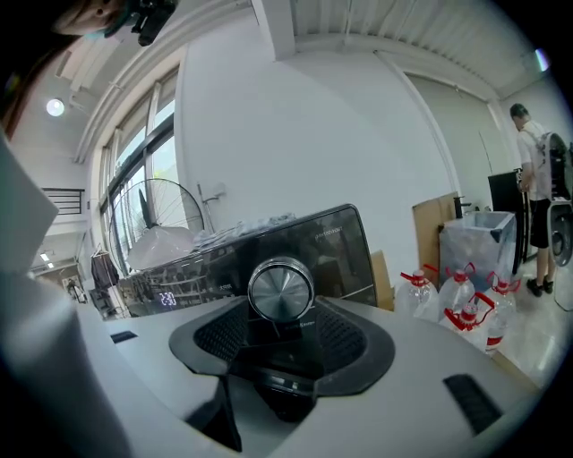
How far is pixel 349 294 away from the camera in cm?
13.8

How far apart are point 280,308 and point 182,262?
0.139 m

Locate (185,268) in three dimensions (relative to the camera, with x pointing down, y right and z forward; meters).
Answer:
(0.052, -0.130, 0.152)

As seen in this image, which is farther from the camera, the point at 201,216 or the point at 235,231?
the point at 201,216

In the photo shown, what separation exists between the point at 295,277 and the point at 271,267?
2.5 cm

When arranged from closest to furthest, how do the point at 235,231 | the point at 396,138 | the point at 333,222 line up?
1. the point at 333,222
2. the point at 235,231
3. the point at 396,138

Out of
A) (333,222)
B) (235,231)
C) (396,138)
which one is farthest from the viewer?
(396,138)

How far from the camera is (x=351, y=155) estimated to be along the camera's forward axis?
0.806 metres

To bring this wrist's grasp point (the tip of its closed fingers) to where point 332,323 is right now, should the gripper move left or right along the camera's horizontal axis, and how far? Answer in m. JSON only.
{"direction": "right", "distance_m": 0.042}

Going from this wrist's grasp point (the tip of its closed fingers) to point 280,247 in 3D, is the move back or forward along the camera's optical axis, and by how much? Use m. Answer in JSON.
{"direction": "forward", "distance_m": 0.035}

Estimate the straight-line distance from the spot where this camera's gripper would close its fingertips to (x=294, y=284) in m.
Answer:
0.023

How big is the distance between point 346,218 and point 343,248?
32 mm

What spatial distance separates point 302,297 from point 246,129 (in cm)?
113.0

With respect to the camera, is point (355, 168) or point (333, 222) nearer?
point (333, 222)

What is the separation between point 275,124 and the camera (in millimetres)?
834

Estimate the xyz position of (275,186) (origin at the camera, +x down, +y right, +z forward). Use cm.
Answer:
(-28.3, -6.2, 87.9)

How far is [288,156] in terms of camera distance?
2.788 ft

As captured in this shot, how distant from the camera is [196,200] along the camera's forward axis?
89.8cm

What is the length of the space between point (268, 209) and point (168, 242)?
67.6 cm

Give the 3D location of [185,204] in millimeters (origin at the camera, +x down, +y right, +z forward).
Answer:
(-189, -757, 901)

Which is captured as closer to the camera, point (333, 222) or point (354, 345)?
point (354, 345)

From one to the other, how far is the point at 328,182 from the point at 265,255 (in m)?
0.834

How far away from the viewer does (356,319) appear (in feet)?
0.222

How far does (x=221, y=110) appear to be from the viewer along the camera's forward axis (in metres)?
0.854

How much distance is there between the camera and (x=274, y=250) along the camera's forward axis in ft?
0.466

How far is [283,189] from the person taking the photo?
0.875 metres

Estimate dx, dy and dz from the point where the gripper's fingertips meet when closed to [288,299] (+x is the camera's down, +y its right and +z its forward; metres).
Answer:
(0.014, 0.011, 0.015)
